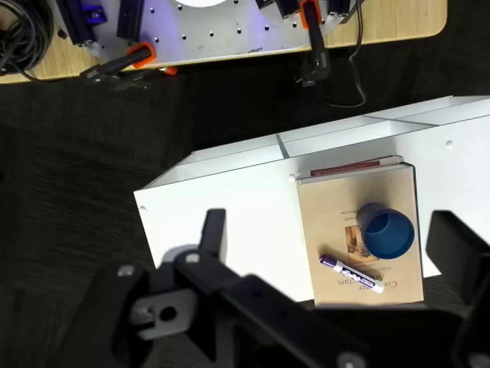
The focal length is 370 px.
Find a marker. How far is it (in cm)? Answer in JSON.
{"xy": [370, 282], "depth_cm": 63.8}
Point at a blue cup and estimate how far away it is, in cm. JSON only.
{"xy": [384, 224], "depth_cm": 62.9}
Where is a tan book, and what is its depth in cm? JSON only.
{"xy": [334, 194], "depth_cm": 62.5}
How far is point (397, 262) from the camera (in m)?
0.647
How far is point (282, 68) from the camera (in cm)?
126.5
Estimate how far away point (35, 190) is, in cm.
137.0
